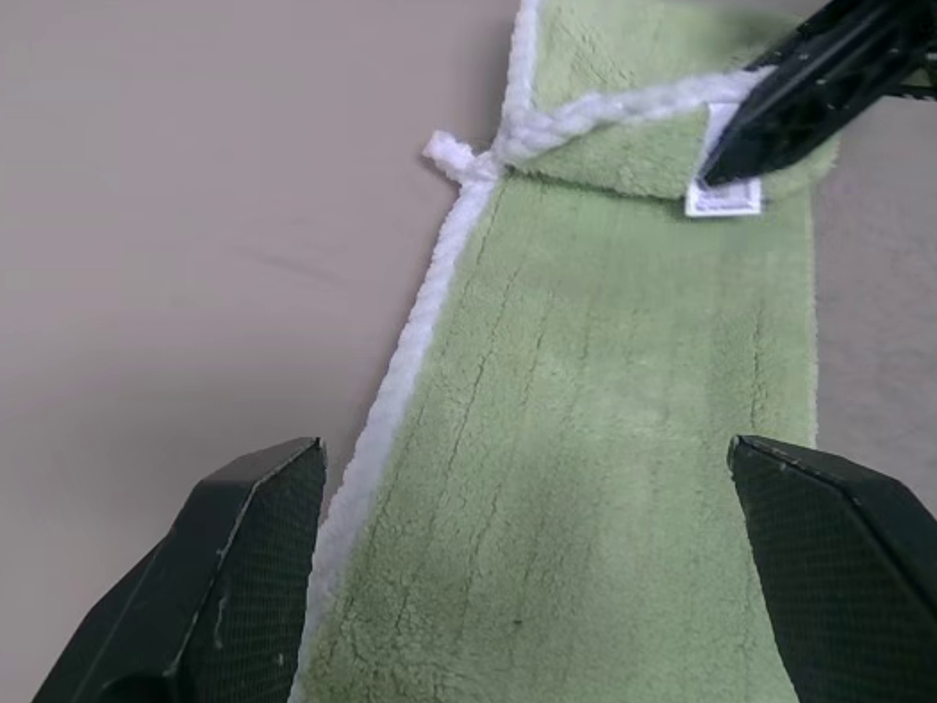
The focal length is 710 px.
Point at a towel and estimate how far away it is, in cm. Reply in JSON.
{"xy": [539, 643], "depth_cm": 15.0}
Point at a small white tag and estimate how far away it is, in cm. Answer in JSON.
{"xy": [741, 197], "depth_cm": 22.8}
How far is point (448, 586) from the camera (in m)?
0.156
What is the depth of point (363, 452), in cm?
17.3
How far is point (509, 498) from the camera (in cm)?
16.9
